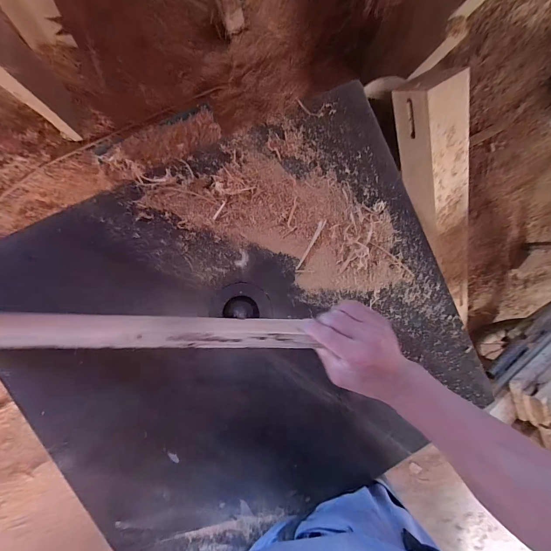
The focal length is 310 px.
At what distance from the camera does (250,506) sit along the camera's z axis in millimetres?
468

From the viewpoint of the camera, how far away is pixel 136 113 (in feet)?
3.78

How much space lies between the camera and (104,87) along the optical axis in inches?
42.58

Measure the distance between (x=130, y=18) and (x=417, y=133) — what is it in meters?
1.06

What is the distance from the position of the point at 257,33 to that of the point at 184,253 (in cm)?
102.2

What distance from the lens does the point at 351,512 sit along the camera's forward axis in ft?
1.33

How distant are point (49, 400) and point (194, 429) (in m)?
0.19

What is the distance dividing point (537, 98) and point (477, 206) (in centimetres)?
49.7

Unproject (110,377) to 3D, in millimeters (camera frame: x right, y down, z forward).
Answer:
(-228, 140, 427)

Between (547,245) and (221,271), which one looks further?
(547,245)

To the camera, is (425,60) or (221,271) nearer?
(221,271)

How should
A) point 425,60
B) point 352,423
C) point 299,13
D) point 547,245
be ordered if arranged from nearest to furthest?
point 352,423
point 425,60
point 299,13
point 547,245

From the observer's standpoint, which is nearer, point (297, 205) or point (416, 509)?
point (297, 205)

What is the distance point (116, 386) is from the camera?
0.43 m

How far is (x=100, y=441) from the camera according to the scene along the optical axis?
16.84 inches

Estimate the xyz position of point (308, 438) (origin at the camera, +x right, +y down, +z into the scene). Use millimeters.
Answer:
(53, 257, 488)

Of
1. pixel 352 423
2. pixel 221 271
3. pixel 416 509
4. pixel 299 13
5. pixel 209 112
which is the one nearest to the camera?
pixel 221 271

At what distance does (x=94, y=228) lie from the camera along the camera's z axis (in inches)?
16.16

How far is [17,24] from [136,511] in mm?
1261

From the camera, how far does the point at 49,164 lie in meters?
1.01

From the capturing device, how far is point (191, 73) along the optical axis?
1057 millimetres

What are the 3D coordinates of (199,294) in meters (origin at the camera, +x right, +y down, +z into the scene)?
(-0.107, 0.026, 0.436)

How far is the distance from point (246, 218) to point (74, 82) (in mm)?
1043
